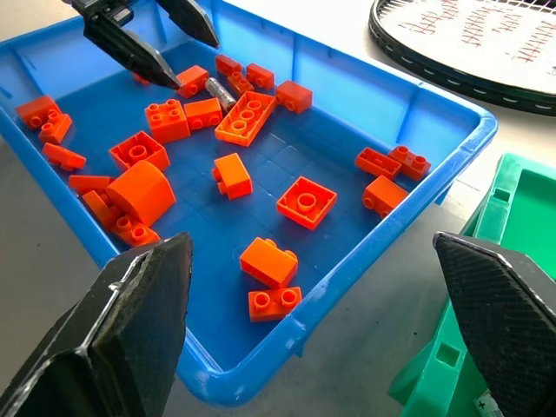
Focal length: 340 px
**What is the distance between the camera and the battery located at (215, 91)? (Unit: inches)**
About 12.3 inches.

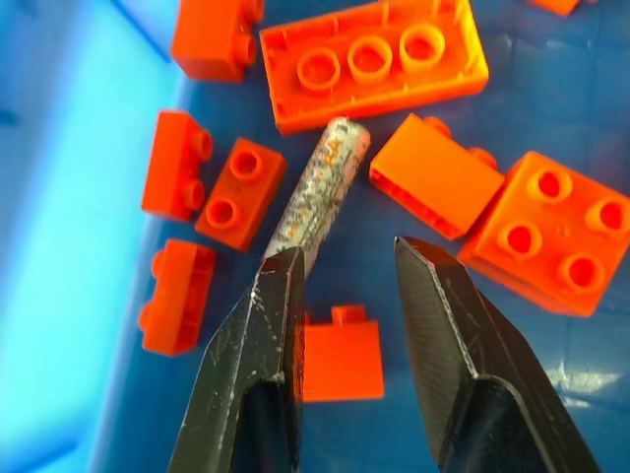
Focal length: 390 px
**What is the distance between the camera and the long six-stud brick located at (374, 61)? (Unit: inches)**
About 4.5 inches.

